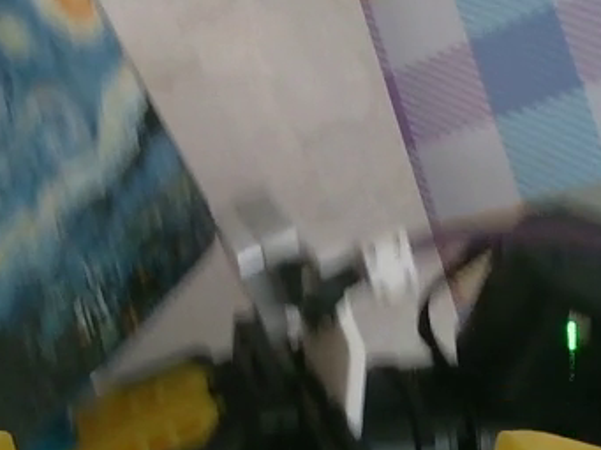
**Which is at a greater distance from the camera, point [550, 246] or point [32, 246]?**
Point [550, 246].

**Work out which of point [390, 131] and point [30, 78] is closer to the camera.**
Point [30, 78].

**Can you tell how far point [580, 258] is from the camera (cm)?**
24.1 cm.

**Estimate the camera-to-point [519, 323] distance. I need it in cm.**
24.1 cm.

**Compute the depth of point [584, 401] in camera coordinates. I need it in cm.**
24.7 cm.

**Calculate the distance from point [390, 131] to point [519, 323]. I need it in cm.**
45.7 cm.

